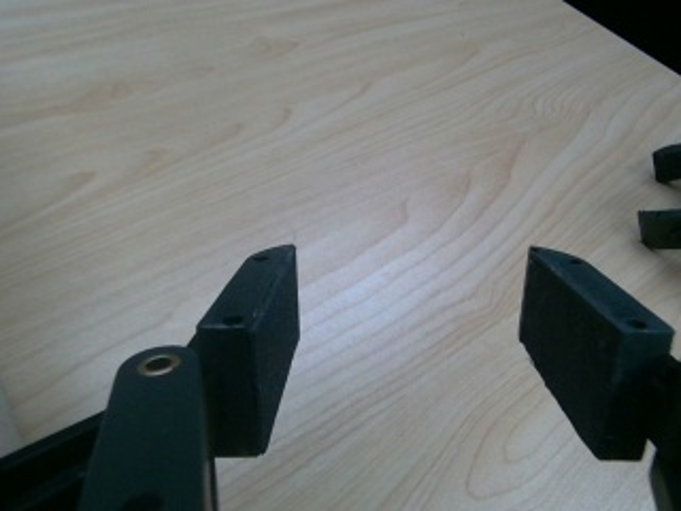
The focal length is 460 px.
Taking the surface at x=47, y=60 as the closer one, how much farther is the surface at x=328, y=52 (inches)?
1.9 inches
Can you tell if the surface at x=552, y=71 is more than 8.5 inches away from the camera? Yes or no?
yes
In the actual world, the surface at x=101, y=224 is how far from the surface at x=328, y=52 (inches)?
7.9 inches
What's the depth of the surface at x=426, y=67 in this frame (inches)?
13.4 inches
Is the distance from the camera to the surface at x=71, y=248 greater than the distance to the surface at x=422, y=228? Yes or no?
no
